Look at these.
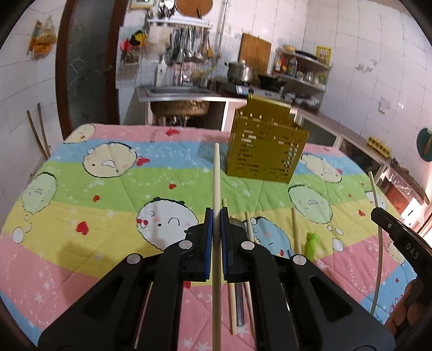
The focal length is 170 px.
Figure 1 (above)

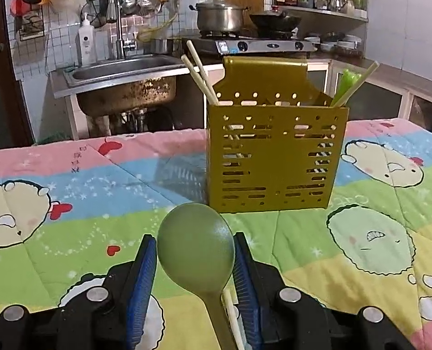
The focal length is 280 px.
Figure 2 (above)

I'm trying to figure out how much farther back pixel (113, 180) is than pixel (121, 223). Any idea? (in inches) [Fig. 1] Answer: It's 2.5 inches deeper.
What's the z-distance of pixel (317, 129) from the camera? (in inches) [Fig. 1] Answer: Around 55.4 inches.
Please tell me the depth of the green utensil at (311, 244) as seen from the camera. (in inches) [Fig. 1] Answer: Approximately 8.7 inches.
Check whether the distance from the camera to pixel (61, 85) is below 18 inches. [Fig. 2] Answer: No
